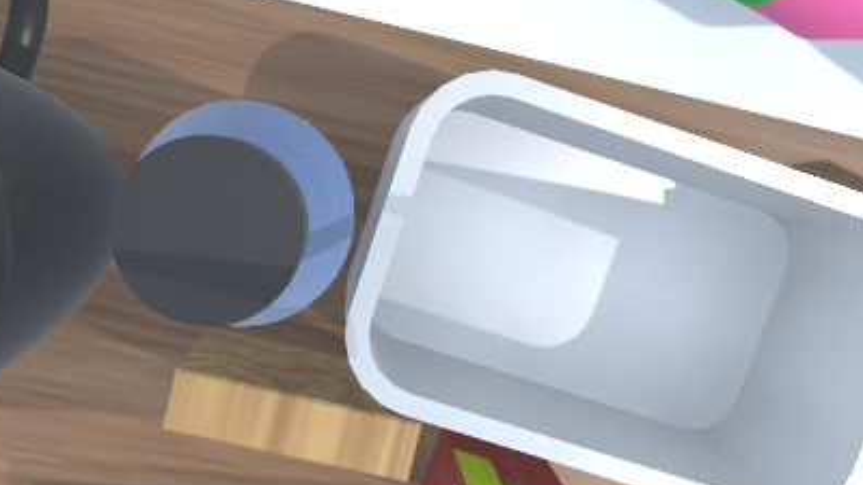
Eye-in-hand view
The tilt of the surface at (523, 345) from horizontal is 0°.
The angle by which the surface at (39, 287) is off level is 89°.
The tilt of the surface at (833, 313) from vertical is 0°.
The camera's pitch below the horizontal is 81°.
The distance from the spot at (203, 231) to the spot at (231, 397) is 9cm.
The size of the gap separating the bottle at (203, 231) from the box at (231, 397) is 2cm.
